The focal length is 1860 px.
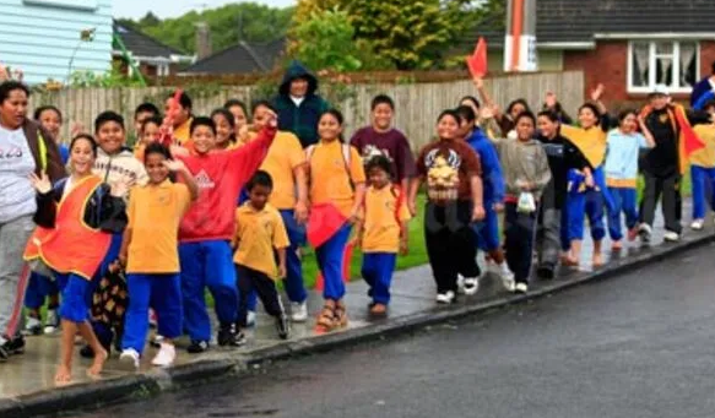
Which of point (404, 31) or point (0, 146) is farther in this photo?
point (404, 31)

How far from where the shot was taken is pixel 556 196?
18.1 m

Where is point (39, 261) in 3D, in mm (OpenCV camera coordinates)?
(-2246, 373, 13140)

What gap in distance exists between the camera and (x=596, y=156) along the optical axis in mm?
19257

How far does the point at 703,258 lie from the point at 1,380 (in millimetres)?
10761

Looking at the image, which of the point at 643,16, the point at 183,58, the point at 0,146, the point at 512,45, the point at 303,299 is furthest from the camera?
the point at 183,58

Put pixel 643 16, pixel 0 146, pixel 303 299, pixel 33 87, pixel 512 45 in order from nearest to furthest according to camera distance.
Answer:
pixel 0 146
pixel 303 299
pixel 33 87
pixel 512 45
pixel 643 16

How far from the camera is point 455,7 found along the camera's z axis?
63.9 meters

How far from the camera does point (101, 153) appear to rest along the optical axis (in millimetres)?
12705

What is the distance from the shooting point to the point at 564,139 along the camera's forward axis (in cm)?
1813

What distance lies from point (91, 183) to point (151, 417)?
202 centimetres

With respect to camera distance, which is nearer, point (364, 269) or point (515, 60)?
point (364, 269)

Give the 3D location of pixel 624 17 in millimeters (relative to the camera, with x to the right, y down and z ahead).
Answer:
(8146, -5829, 56545)

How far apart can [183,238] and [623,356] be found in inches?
124

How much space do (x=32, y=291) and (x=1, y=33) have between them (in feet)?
52.6

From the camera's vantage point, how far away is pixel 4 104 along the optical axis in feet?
40.7

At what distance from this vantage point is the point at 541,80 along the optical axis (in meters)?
35.9

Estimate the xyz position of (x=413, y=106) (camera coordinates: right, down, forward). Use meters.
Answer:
(0.89, -1.63, 29.44)

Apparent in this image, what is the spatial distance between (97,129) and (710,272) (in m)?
8.08

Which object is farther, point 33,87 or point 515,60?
point 515,60

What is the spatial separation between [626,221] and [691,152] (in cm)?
144

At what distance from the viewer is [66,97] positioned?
21595mm

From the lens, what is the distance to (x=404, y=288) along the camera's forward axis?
1707 cm
